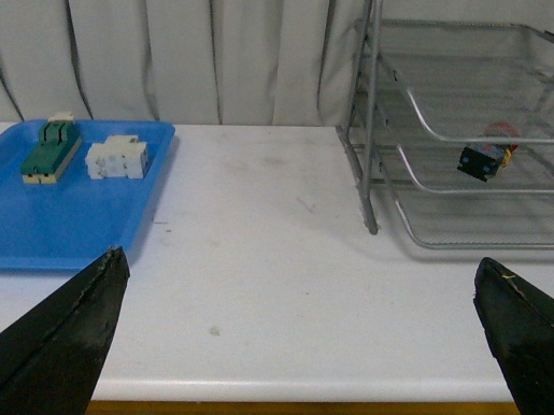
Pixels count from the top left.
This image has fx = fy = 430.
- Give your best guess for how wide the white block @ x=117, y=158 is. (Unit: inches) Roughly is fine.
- 3 inches.
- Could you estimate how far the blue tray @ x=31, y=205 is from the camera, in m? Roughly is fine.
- 0.55 meters.
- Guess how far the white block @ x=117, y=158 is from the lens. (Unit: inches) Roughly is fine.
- 23 inches.
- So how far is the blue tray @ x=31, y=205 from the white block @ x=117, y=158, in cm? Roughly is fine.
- 12 centimeters.
